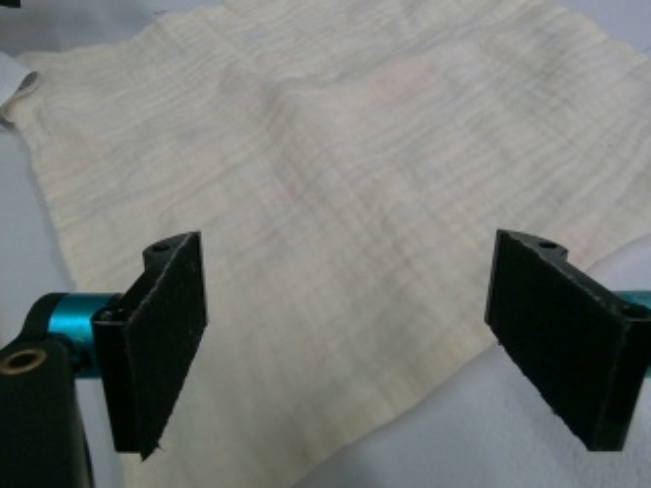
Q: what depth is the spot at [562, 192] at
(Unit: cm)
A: 18.1 cm
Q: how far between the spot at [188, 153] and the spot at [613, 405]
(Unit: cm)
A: 19.7 cm
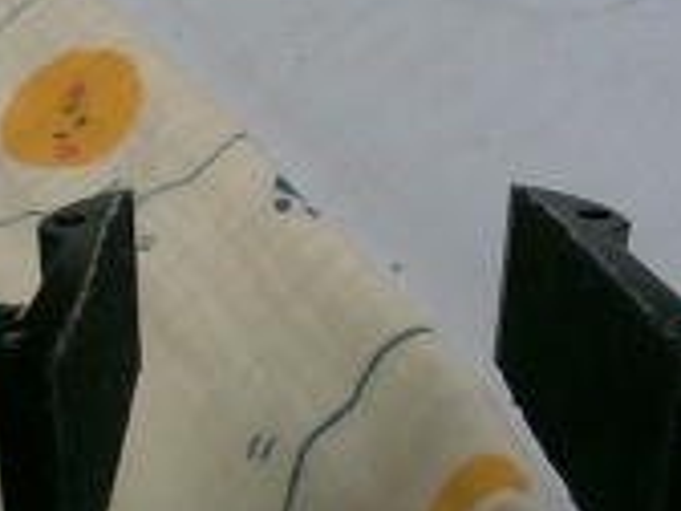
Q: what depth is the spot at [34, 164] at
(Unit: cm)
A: 19.9 cm
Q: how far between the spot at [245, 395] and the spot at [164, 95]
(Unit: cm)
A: 8.1 cm
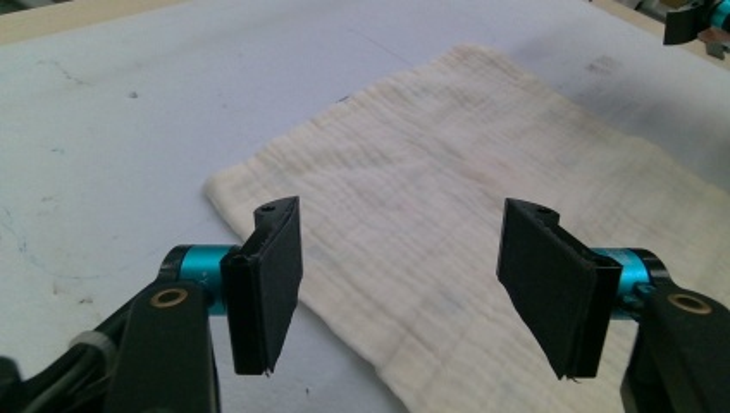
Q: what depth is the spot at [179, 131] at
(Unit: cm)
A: 23.3 cm
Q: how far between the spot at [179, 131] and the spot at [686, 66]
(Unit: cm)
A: 51.4 cm
